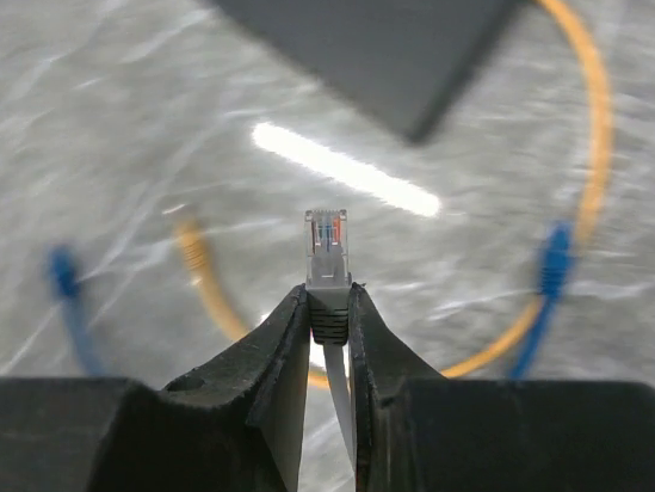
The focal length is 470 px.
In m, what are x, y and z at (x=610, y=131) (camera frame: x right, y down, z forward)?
(0.142, -0.057, 0.229)

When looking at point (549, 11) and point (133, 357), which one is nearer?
point (549, 11)

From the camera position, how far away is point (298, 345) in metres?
0.11

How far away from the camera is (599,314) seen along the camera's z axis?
22.8 centimetres

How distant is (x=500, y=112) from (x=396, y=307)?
118 millimetres

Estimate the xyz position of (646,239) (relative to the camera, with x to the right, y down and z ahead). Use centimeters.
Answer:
(15.6, -0.3, 22.3)

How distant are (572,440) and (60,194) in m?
0.36

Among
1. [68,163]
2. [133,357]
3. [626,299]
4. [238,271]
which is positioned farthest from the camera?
[68,163]

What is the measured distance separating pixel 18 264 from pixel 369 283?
25.5cm

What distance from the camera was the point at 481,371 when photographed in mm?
243

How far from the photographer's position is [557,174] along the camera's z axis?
236mm

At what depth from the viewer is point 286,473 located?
0.310 ft

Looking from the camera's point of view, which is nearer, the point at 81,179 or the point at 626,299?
the point at 626,299

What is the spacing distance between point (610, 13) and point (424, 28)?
9.6 centimetres

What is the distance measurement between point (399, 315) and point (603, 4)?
7.63 inches

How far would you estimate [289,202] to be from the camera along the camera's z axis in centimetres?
28.0

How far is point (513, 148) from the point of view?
24.3 centimetres

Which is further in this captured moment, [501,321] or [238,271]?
[238,271]

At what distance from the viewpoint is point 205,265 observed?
0.29 meters

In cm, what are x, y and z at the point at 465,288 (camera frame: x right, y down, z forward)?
(7.4, 2.2, 24.7)

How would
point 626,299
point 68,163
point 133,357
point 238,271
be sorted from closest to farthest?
point 626,299 → point 238,271 → point 133,357 → point 68,163

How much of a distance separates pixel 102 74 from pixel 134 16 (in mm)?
45

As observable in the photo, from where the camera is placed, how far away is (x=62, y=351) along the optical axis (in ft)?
1.07
